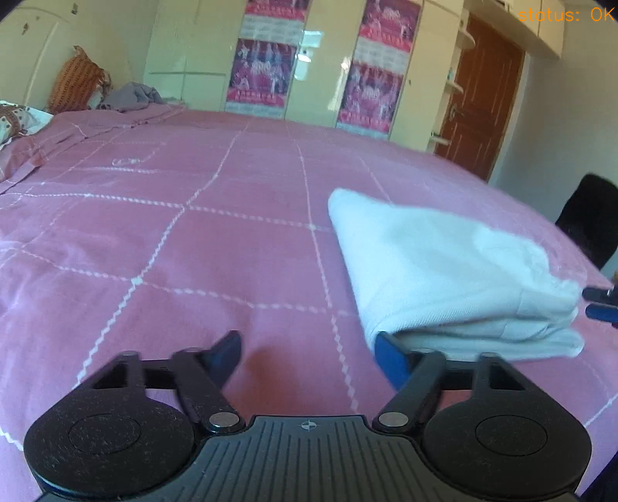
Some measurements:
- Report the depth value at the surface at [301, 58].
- 1.53 m
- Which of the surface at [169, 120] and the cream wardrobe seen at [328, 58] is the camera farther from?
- the cream wardrobe seen at [328, 58]
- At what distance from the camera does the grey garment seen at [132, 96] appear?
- 0.90 m
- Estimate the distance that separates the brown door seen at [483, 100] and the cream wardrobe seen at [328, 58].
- 1.80 m
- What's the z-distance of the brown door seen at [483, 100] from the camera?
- 2.19 m
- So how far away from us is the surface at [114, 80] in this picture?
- 1.02 m
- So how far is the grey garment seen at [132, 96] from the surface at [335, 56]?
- 1.31 m
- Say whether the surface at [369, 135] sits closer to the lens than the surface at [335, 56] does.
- no
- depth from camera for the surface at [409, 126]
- 1.90 m
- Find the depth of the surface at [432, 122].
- 1.90 m
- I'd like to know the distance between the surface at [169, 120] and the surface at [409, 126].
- 1.69 m
